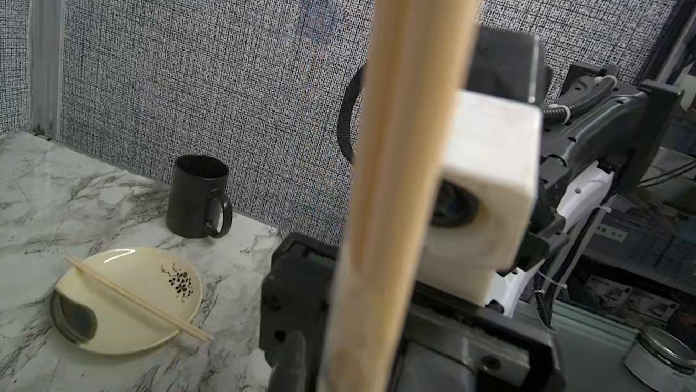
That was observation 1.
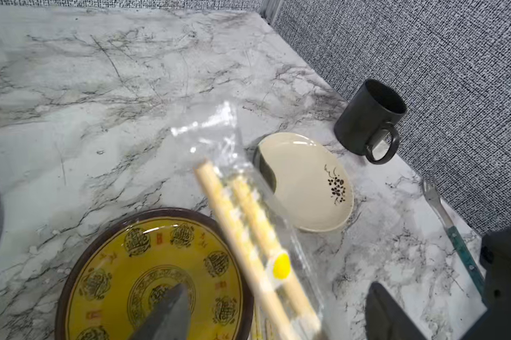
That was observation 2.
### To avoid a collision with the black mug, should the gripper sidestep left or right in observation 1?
right

